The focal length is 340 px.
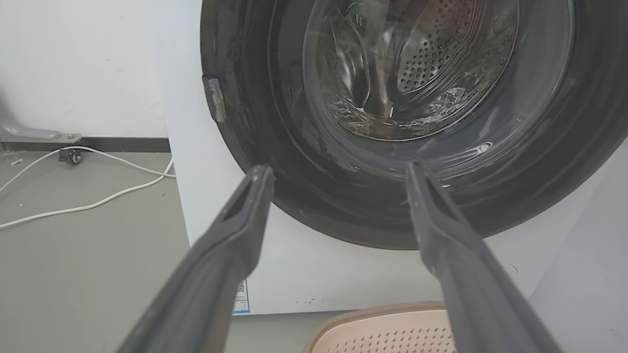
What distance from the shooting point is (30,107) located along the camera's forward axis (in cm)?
106.1

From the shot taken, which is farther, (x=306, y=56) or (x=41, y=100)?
(x=41, y=100)

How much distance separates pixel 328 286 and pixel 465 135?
34.2 cm

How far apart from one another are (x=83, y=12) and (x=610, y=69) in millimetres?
1134

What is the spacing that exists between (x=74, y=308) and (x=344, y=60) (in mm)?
695

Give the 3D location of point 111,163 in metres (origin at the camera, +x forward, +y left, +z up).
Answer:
(1.112, 0.625, 0.041)

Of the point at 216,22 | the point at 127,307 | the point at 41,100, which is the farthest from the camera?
the point at 41,100

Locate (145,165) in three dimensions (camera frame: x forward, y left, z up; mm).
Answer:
(1104, 519, 36)

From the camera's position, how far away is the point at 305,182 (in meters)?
0.436

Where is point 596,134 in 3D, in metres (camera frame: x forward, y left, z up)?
(0.383, -0.349, 0.051)

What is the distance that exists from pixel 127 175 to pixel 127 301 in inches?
18.49

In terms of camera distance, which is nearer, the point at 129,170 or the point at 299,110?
the point at 299,110

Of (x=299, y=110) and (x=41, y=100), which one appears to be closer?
(x=299, y=110)

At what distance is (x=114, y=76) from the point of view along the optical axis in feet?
3.353

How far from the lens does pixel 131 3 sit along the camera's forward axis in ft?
2.892

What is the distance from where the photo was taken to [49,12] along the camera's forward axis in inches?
35.20

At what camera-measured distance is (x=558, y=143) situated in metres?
0.403

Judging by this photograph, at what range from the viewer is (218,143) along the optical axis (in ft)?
1.402

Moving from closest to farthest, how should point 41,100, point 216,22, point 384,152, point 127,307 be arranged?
point 216,22 → point 384,152 → point 127,307 → point 41,100

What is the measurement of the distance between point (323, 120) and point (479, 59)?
21.9cm

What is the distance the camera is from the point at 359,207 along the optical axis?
46.1cm

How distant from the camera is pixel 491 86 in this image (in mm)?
437

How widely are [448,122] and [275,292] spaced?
401mm
